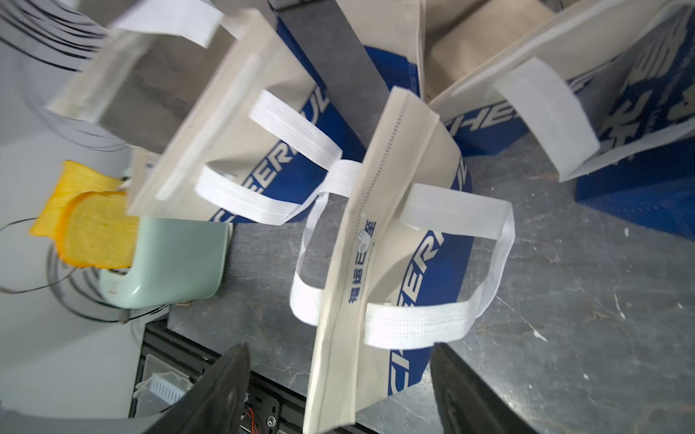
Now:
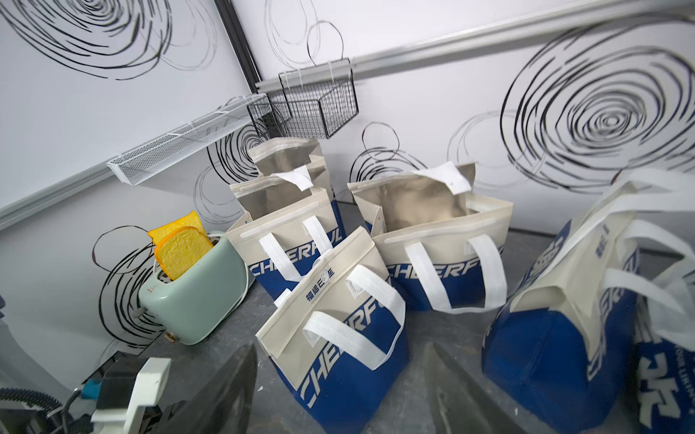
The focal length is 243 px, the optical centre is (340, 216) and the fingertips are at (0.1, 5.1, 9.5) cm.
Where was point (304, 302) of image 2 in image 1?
[350, 308]
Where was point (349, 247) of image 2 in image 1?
[390, 160]
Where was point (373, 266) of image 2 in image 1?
[438, 165]
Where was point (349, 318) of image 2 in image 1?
[414, 256]
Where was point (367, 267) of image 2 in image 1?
[431, 180]
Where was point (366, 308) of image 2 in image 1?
[440, 234]
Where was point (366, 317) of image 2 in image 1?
[438, 240]
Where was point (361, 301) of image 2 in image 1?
[429, 227]
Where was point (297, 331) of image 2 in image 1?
[360, 350]
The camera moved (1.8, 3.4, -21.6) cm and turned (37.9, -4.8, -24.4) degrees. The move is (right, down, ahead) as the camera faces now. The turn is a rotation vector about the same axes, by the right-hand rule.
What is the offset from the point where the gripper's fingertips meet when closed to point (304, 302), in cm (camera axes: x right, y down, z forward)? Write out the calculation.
Same point in image 1: (350, 308)
Lens distortion: small
With the camera's turn undone = (350, 308) rotated by (-37.9, 4.8, 24.4) degrees = (264, 603)
Disparity in y = 603 − 302 = 301 px
Pixels from centre = 603 − 216 = 387 px
Depth = (focal length × move down − pixels from centre × move ahead) / disparity = (243 × 3.4 − 387 × (-21.6)) / 301 = (826.2 − (-8359.2)) / 301 = 9185.4 / 301 = 30.5 cm
Right of the camera ≈ -4.5 cm
Down from the camera ≈ 10.1 cm
Offset = (right, down, depth) − fingertips = (-4.5, 10.1, 30.5) − (0.1, 5.1, 9.5) = (-4.6, 5.0, 21.0) cm
Would the fingertips close on that exact spot? no
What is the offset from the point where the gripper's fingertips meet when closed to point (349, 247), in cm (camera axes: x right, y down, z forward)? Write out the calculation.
Same point in image 1: (390, 160)
Lens distortion: small
With the camera's turn undone = (390, 160) rotated by (-37.9, 4.8, 24.4) degrees = (402, 360)
Disparity in y = 360 − 247 = 113 px
Pixels from centre = 360 − 216 = 144 px
Depth = (focal length × move down − pixels from centre × move ahead) / disparity = (243 × 3.4 − 144 × (-21.6)) / 113 = (826.2 − (-3110.4)) / 113 = 3936.6 / 113 = 34.8 cm
Right of the camera ≈ 1.4 cm
Down from the camera ≈ 4.2 cm
Offset = (right, down, depth) − fingertips = (1.4, 4.2, 34.8) − (0.1, 5.1, 9.5) = (1.3, -0.9, 25.3) cm
Would the fingertips close on that exact spot? no
